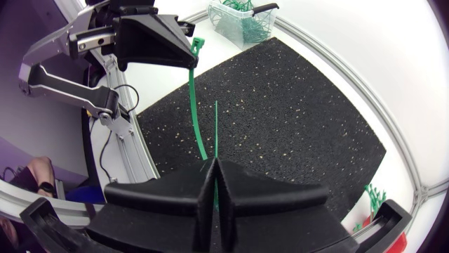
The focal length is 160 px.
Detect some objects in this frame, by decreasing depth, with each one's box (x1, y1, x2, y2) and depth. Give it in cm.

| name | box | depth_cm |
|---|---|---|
| clear plastic container | [208, 0, 279, 50] | 45.5 |
| black speckled mat | [138, 38, 386, 220] | 39.8 |
| black-handled tool | [253, 3, 279, 17] | 38.3 |

